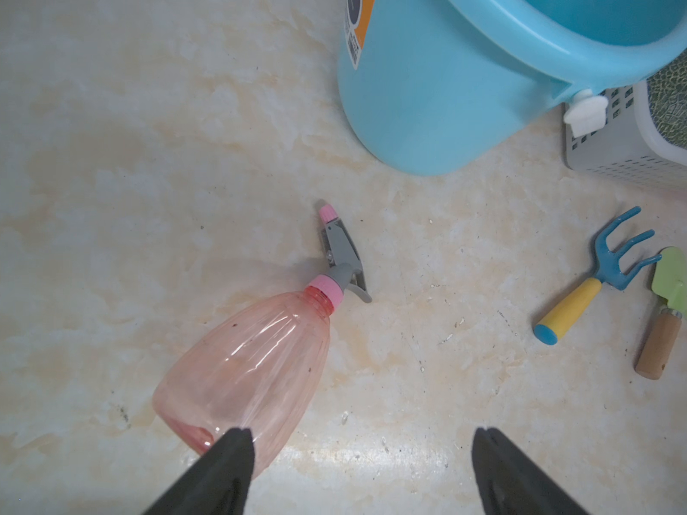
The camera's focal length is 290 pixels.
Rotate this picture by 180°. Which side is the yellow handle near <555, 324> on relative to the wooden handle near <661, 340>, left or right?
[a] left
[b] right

b

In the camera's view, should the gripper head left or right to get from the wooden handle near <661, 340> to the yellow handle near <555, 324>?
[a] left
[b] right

a

